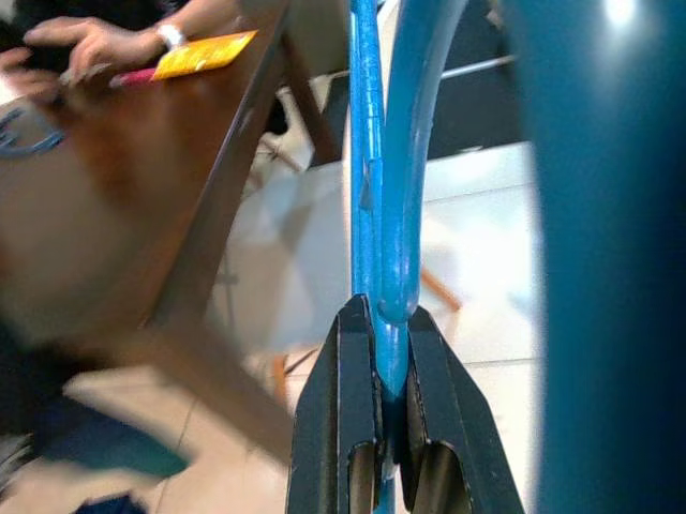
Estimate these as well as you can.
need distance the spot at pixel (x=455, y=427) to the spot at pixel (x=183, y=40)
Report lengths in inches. It comes to 33.1 inches.
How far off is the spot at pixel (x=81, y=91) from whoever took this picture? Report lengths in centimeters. The depth is 77.4 centimeters.
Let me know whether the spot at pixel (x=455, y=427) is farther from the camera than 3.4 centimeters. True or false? true
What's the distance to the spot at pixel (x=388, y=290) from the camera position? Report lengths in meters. Estimated at 0.073 meters.
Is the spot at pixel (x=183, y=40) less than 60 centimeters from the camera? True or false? false
